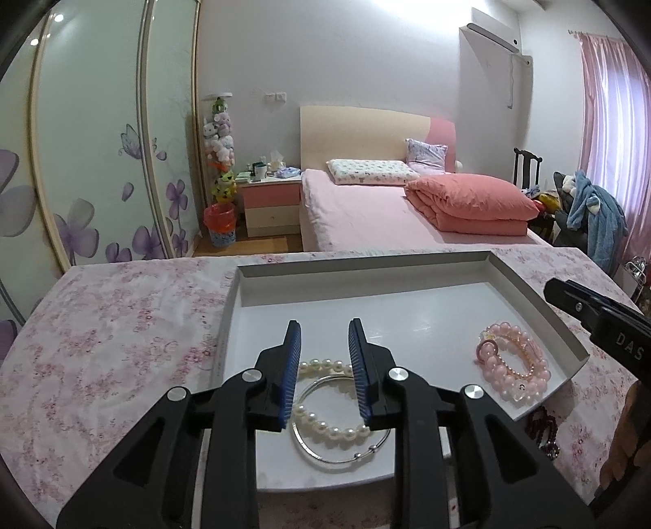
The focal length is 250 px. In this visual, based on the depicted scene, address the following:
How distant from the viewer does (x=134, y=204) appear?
3.245 feet

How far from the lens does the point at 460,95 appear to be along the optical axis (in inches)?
70.95

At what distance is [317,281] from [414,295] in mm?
108

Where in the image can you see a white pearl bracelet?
[331,431]

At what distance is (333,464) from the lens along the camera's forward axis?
120 mm

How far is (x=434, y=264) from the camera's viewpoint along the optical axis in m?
0.285

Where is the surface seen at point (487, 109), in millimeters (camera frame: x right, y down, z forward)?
(1744, -1663, 1881)

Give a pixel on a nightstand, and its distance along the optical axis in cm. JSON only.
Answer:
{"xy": [271, 200], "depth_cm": 182.5}

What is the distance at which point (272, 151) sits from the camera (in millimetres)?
1842

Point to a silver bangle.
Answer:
[346,458]

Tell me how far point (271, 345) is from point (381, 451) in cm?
12.5

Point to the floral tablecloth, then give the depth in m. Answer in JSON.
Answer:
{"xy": [114, 338], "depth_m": 0.188}

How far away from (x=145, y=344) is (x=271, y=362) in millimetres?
191

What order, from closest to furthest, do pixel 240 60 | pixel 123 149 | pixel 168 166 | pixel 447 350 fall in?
pixel 447 350 < pixel 123 149 < pixel 168 166 < pixel 240 60

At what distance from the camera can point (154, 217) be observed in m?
1.200

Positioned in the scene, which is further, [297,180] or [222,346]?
[297,180]

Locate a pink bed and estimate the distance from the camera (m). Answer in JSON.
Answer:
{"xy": [365, 203], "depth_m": 1.395}

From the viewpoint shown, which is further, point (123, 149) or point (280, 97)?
point (280, 97)

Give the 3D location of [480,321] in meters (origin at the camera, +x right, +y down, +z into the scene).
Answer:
(0.167, 0.061, 0.227)

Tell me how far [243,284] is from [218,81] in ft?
7.046

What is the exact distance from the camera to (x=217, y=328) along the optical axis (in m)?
0.219

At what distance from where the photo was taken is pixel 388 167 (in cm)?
181.4

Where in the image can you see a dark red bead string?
(543,431)
